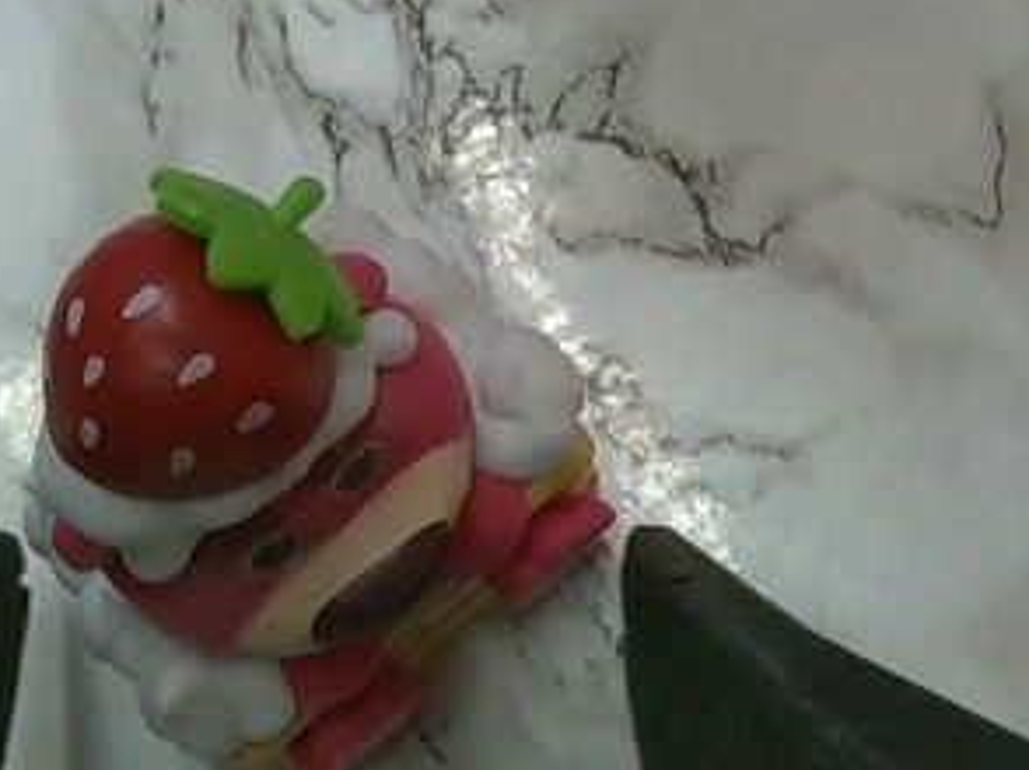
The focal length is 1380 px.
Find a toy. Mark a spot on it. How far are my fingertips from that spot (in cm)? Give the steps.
Where the fingertips would meet: pixel (317, 567), depth ~ 14.9 cm
Toy: pixel (306, 463), depth ~ 10.4 cm
Ahead = object depth - fingertip depth = 10.4 - 14.9 = -4.5 cm
Right of the fingertips ~ 0.1 cm
Down from the fingertips ~ -1.4 cm
Total distance = sqrt(ahead**2 + right**2 + down**2) = sqrt((-4.5)**2 + 0.1**2 + (-1.4)**2) = 4.7 cm
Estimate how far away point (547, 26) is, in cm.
17.2
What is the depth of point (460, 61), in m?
0.172
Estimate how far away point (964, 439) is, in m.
0.151
